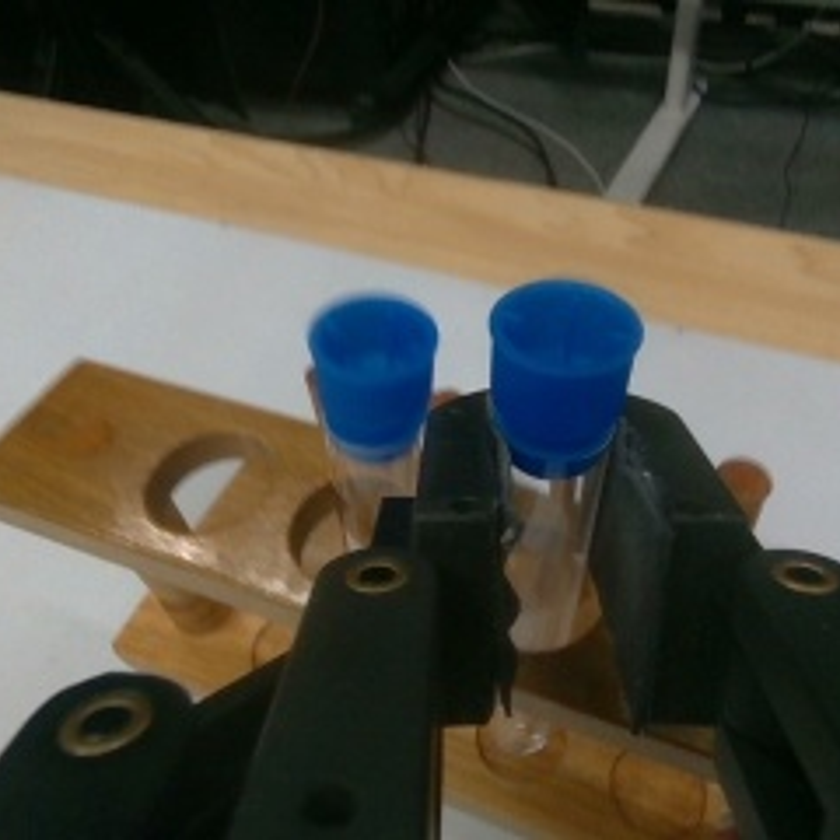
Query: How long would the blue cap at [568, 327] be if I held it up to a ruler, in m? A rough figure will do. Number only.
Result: 0.02
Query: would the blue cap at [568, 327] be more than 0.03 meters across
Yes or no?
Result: No.
